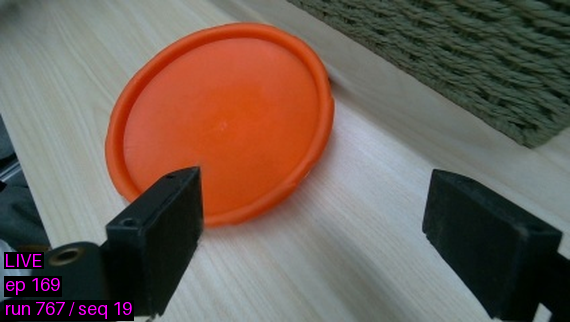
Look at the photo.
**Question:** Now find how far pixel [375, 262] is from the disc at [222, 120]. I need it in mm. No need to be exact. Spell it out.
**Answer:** one hundred thirty millimetres

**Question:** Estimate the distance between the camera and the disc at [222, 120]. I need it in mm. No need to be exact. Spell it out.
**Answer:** one hundred ninety-nine millimetres

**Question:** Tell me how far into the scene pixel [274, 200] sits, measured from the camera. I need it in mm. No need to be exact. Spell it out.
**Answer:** one hundred fifty-six millimetres

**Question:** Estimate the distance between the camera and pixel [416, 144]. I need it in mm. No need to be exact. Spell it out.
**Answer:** one hundred seventy-one millimetres

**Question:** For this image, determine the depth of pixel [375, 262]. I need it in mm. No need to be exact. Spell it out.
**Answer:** one hundred forty-nine millimetres

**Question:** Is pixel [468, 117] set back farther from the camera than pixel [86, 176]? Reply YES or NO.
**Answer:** NO

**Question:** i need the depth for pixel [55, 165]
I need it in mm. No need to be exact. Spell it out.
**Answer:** two hundred twenty-one millimetres

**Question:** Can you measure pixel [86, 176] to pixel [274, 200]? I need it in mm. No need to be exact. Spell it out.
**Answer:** one hundred forty-nine millimetres

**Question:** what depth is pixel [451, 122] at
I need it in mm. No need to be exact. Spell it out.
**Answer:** one hundred seventy-two millimetres

